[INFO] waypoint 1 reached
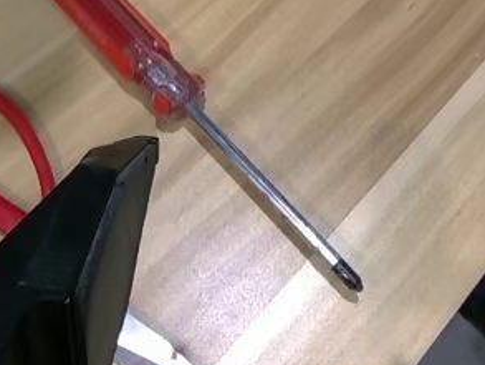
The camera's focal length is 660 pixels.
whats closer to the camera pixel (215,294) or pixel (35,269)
pixel (35,269)
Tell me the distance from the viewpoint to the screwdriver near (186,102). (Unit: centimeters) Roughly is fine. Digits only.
26
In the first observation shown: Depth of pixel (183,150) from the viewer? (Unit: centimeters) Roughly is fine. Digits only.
26
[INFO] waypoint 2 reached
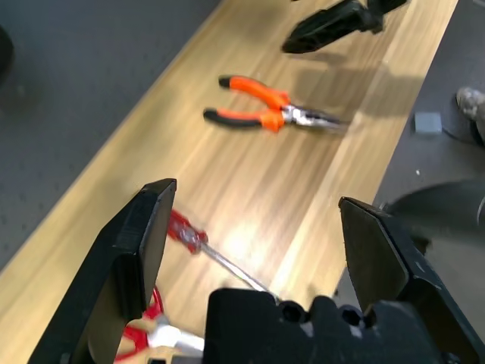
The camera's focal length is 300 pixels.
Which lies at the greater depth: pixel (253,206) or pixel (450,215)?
pixel (450,215)
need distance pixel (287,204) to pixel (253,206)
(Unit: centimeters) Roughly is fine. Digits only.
3
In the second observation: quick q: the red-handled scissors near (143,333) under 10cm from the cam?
Nope
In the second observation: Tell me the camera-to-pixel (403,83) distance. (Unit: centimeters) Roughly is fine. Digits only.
34
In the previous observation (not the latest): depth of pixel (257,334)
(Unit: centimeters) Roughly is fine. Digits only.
23
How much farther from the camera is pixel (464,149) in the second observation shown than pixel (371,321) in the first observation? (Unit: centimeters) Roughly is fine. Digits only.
68
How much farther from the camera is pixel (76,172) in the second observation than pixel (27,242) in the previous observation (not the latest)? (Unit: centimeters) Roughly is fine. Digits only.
23
